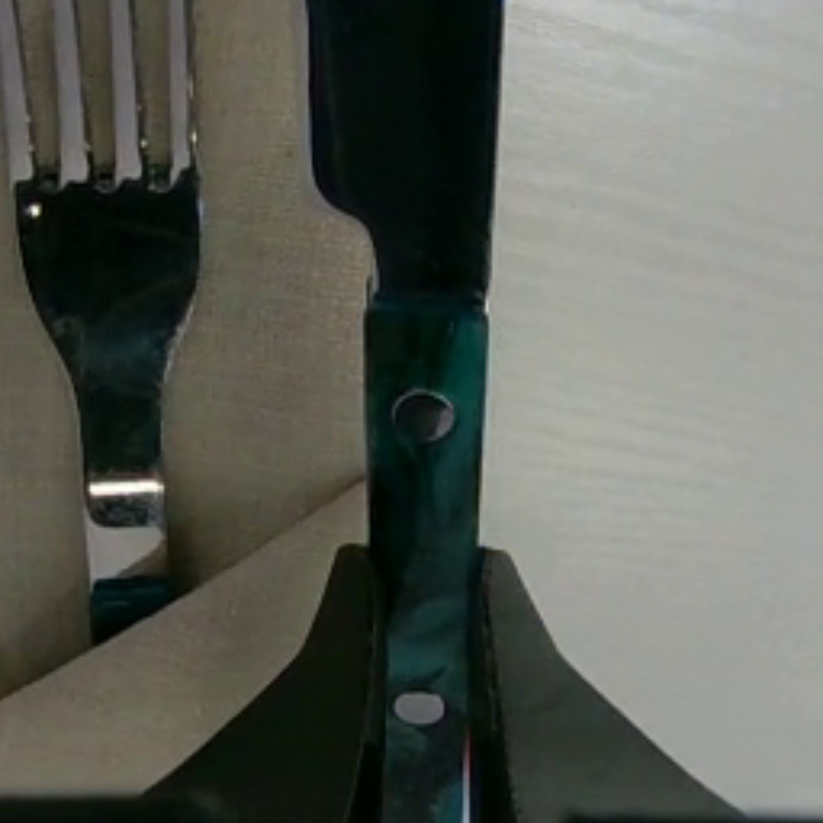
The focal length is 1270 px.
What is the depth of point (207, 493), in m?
0.19
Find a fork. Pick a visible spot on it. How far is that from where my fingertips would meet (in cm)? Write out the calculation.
Where the fingertips would meet: pixel (427, 583), depth: about 14.9 cm
Fork: pixel (107, 226), depth: about 16.4 cm
Ahead = object depth - fingertip depth = 16.4 - 14.9 = 1.5 cm
Right of the fingertips: about -4.2 cm
Down from the fingertips: about -4.4 cm
Straight-line distance = sqrt(ahead^2 + right^2 + down^2) = sqrt(1.5^2 + (-4.2)^2 + (-4.4)^2) = 6.3 cm
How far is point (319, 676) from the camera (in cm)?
10.5
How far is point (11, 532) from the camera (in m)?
0.18
